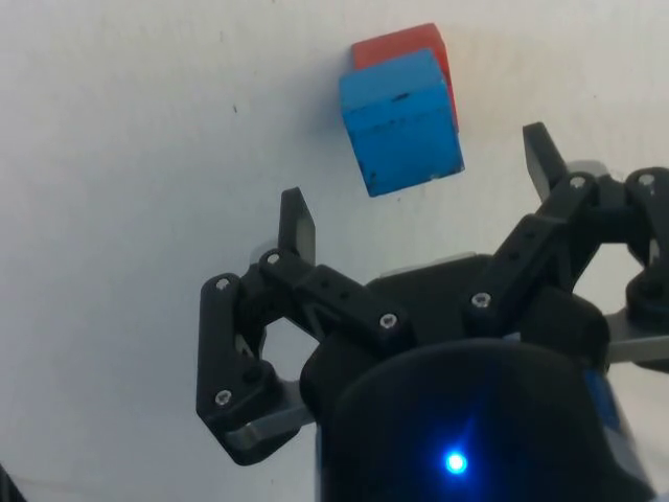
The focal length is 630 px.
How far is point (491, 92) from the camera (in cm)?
39.2
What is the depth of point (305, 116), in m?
0.398
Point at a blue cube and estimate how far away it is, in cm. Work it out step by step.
Position in the image: (401, 123)
Edge pixels: (383, 63), (418, 184)
Apparent size = √((418 - 383)² + (184 - 63)²) = 126 px
Physical size ≈ 6.3 cm
Depth = focal length × physical size / apparent size = 630 × 6.3 / 126 = 31.5 cm
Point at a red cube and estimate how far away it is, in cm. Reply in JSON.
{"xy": [404, 48], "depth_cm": 34.2}
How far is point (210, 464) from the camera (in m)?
0.588
